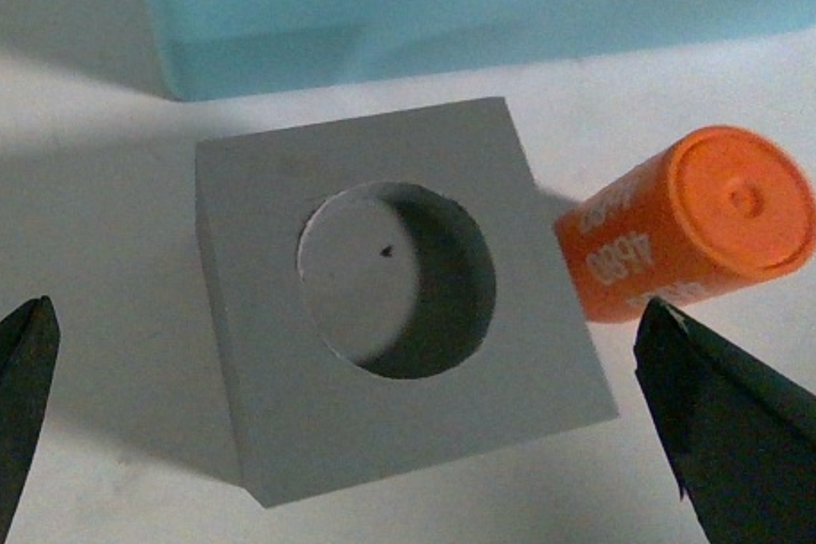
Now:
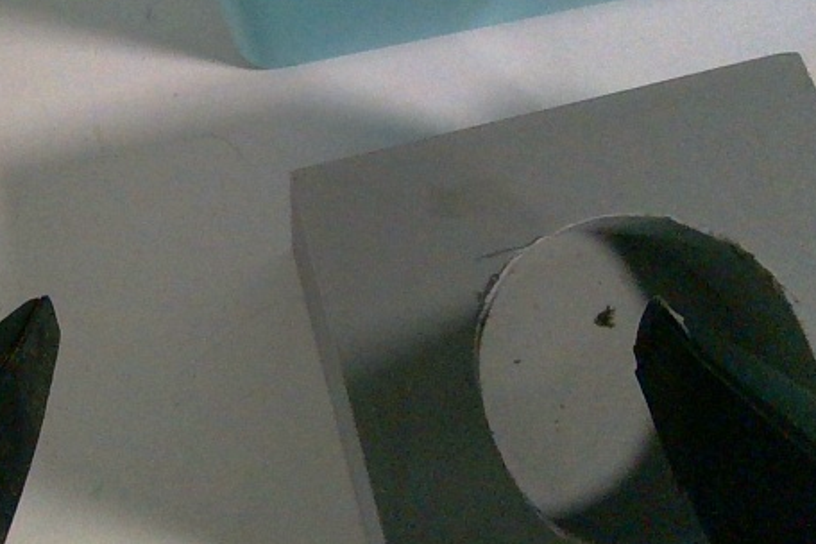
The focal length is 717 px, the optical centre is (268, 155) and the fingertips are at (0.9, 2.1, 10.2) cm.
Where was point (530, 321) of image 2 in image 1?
[338, 248]
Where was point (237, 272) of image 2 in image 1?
[153, 243]
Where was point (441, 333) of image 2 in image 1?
[279, 241]
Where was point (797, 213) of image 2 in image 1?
[491, 185]
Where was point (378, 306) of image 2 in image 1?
[242, 223]
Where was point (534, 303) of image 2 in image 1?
[342, 238]
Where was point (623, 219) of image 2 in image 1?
[394, 186]
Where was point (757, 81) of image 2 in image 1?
[478, 110]
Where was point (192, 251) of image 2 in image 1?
[121, 226]
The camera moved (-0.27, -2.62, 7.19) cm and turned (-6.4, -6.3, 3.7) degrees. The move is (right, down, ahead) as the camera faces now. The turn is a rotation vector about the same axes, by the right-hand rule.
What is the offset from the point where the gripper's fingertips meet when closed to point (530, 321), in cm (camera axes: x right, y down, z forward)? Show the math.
Same point in image 1: (338, 248)
Lens distortion: small
Without the rotation = (338, 248) rotated by (6.4, 6.3, -3.7) degrees = (421, 161)
Disparity in y = 161 - 321 = -160 px
Pixels from centre = 161 - 155 = 6 px
Depth = (focal length × move down - pixels from centre × move ahead) / disparity = (717 × (-2.62) - 6 × 7.19) / (-160) = (-1878.54 - 43.14) / (-160) = -1921.68 / (-160) = 12.0 cm
Right of the camera = (x - centre x) × depth / focal length = (530 - 268) × 12.0 / 717 = 4.4 cm
Down from the camera = (y - centre y) × depth / focal length = (321 - 155) × 12.0 / 717 = 2.8 cm
From the fingertips = (right, down, depth) - fingertips = (4.4, 2.8, 12.0) - (0.9, 2.1, 10.2) = (3.5, 0.7, 1.8) cm
Between the fingers? maybe
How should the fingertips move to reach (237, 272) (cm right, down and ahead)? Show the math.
Same point in image 1: (153, 243)
Lens distortion: small
Without the rotation = (153, 243) rotated by (6.4, 6.3, -3.7) degrees = (237, 166)
Disparity in y = 166 - 272 = -106 px
Pixels from centre = 166 - 155 = 11 px
Depth = (focal length × move down - pixels from centre × move ahead) / disparity = (717 × (-2.62) - 11 × 7.19) / (-106) = (-1878.54 - 79.09) / (-106) = -1957.63 / (-106) = 18.5 cm
Right of the camera = (x - centre x) × depth / focal length = (237 - 268) × 18.5 / 717 = -0.8 cm
Down from the camera = (y - centre y) × depth / focal length = (272 - 155) × 18.5 / 717 = 3.0 cm
From the fingertips = (right, down, depth) - fingertips = (-0.8, 3.0, 18.5) - (0.9, 2.1, 10.2) = (-1.7, 0.9, 8.3) cm
Between the fingers? no
